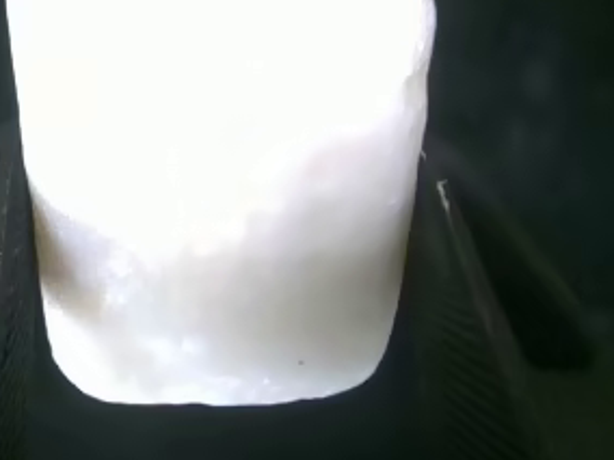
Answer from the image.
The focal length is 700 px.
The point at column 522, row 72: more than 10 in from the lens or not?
No
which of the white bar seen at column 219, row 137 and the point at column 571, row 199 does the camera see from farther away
The point at column 571, row 199
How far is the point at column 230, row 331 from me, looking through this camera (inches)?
~4.8 in
